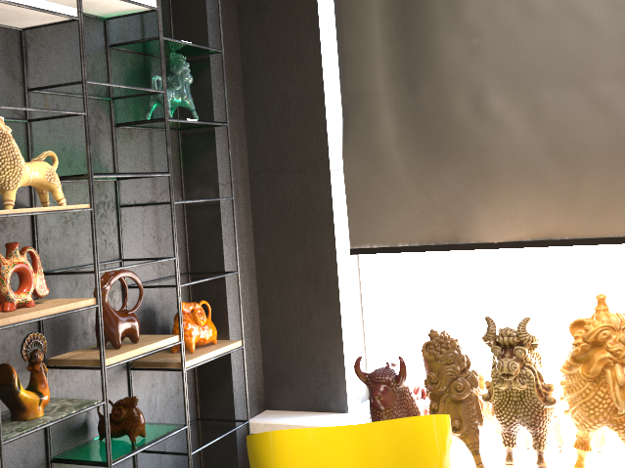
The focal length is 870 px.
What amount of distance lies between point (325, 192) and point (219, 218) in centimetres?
51

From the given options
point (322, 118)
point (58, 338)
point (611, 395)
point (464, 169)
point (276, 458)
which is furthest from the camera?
point (322, 118)

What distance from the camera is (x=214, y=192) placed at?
4009 millimetres

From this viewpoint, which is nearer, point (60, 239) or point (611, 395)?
point (611, 395)

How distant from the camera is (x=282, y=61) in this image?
4.14 metres

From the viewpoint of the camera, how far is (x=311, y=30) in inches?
160

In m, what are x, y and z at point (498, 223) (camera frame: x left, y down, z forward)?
(-0.81, -0.05, 3.76)

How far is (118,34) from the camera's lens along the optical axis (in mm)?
3639

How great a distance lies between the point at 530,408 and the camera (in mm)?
3177

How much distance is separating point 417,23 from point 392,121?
45 cm

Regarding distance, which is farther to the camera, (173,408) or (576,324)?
(173,408)

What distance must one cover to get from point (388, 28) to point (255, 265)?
51.8 inches

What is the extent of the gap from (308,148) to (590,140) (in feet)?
4.24

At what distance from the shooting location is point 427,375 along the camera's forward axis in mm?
3261

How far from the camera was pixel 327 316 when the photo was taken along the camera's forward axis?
4.15 meters

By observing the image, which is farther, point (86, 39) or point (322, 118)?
point (322, 118)

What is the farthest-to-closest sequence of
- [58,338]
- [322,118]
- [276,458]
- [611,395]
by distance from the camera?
[322,118] → [58,338] → [611,395] → [276,458]

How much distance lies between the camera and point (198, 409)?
4.09m

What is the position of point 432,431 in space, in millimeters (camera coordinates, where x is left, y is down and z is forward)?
(-371, 605, 2729)

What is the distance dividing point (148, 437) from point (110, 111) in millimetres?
1312

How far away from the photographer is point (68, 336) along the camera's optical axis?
3.30 meters

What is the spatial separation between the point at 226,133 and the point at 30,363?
1567 mm

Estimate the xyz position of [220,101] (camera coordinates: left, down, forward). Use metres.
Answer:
(0.43, -0.63, 4.04)
